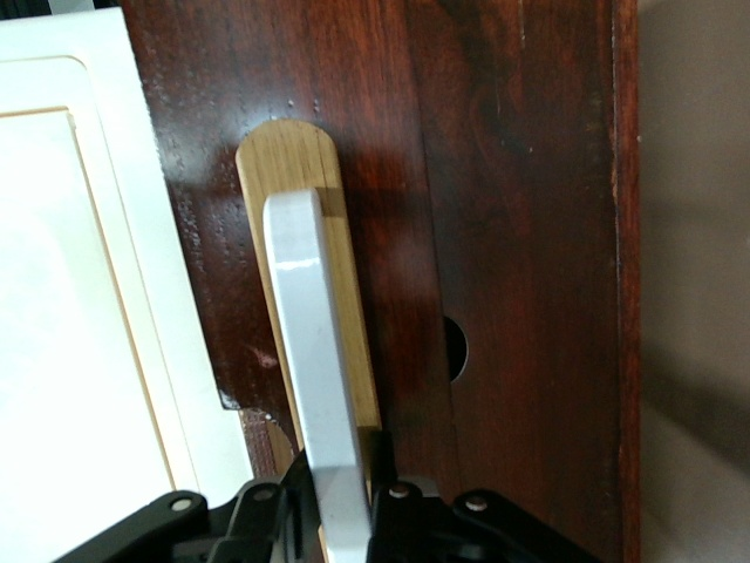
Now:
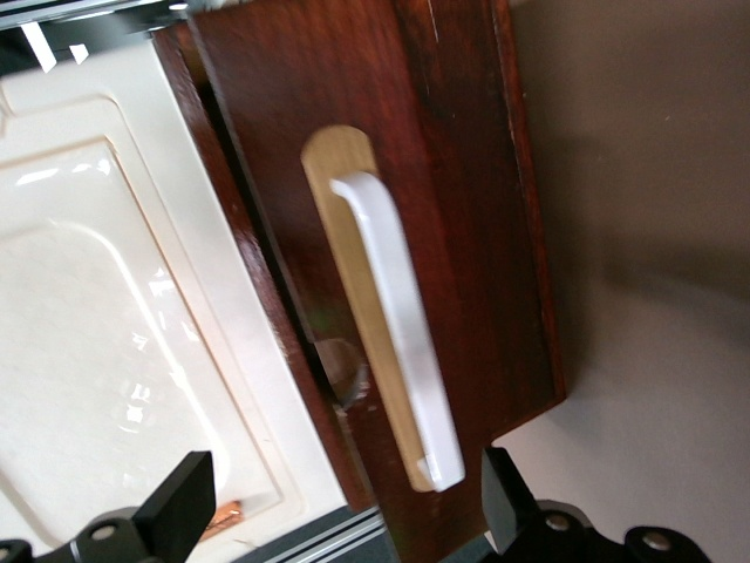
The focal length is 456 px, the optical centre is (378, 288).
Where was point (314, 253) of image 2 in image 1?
[237, 304]
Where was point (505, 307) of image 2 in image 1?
[564, 429]
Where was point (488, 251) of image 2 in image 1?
[551, 345]
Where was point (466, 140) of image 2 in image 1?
[545, 187]
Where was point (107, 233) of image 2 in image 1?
[51, 225]
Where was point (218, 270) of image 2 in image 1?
[178, 297]
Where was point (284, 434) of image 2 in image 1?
hidden
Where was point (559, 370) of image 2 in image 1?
[634, 534]
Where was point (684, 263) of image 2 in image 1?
out of view
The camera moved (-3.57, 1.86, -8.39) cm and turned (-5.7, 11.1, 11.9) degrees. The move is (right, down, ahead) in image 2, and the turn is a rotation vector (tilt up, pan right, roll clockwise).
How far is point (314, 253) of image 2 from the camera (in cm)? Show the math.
Same point in image 1: (237, 304)
Lens distortion: small
Without the rotation = (237, 304) rotated by (5.7, -11.1, -11.9) degrees = (136, 299)
Shift in x = 136 - 314 = -178 px
Pixels from centre = 136 - 378 = -242 px
Depth = (focal length * move right - pixels from centre * move ahead) / shift = (456 * (-3.57) - (-242) * (-8.39)) / (-178) = (-1627.92 - 2030.38) / (-178) = -3658.3 / (-178) = 20.6 cm
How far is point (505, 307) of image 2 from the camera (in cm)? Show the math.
Same point in image 1: (564, 429)
Lens distortion: small
Without the rotation = (564, 429) rotated by (5.7, -11.1, -11.9) degrees = (483, 345)
Shift in y = 345 - 307 = 38 px
Pixels from centre = 345 - 288 = 57 px
Depth = (focal length * move down - pixels from centre * move ahead) / shift = (456 * 1.86 - 57 * (-8.39)) / 38 = (848.16 - (-478.23)) / 38 = 1326.39 / 38 = 34.9 cm
